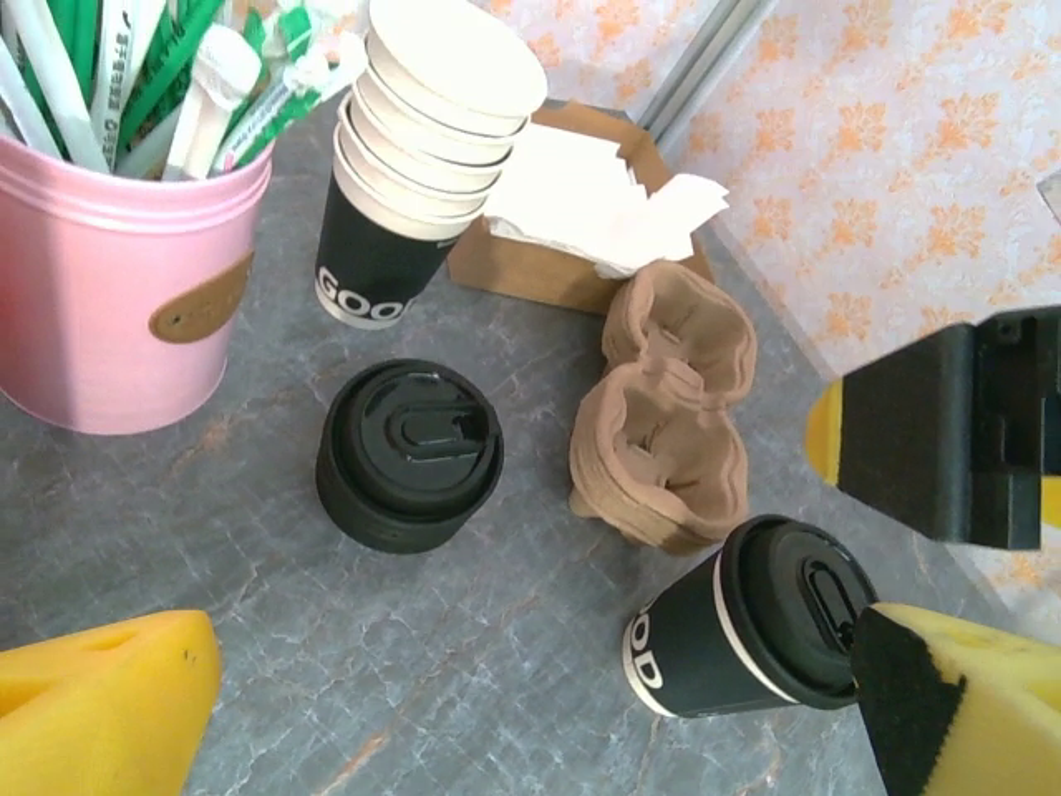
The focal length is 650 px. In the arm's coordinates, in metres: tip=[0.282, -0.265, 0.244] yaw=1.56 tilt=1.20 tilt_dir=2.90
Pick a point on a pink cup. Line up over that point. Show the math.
Pink cup: pixel (111, 340)
Going straight down, the gripper lands: below the picture
Error right in the picture ≈ -0.104 m
Error up in the picture ≈ 0.148 m
Picture right, in the arm's axes = (cos(yaw), sin(yaw)) = (cos(1.56), sin(1.56)) = (0.011, 1.000)
Picture up, in the arm's axes = (-sin(yaw), cos(yaw)) = (-1.000, 0.011)
Move = error right × picture right + error up × picture up = -0.104 × (0.011, 1.000) + 0.148 × (-1.000, 0.011) = (-0.149, -0.102) m
Goal = tip + move = (0.282, -0.265) + (-0.149, -0.102) = (0.133, -0.367) m
Length of the move = √((-0.149)² + (-0.102)²) = 0.181 m
Lined up before moving (within 0.02 m)? 0.181 ≥ 0.02, so no
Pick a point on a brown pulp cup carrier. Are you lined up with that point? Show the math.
Brown pulp cup carrier: pixel (657, 448)
Going straight down, the gripper lands: below the picture
Error right in the picture ≈ 0.199 m
Error up in the picture ≈ 0.215 m
Picture right, in the arm's axes = (cos(yaw), sin(yaw)) = (cos(1.56), sin(1.56)) = (0.011, 1.000)
Picture up, in the arm's axes = (-sin(yaw), cos(yaw)) = (-1.000, 0.011)
Move = error right × picture right + error up × picture up = 0.199 × (0.011, 1.000) + 0.215 × (-1.000, 0.011) = (-0.213, 0.201) m
Goal = tip + move = (0.282, -0.265) + (-0.213, 0.201) = (0.069, -0.064) m
Length of the move = √((-0.213)² + 0.201²) = 0.293 m
Lined up (within 0.02 m)? 0.293 ≥ 0.02, so no
